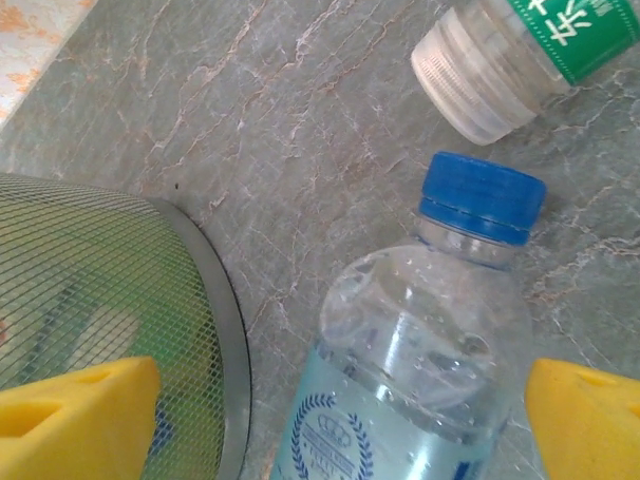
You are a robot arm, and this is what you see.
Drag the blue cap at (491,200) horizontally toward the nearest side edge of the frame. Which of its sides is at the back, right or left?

Left

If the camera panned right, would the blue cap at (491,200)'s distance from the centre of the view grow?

No

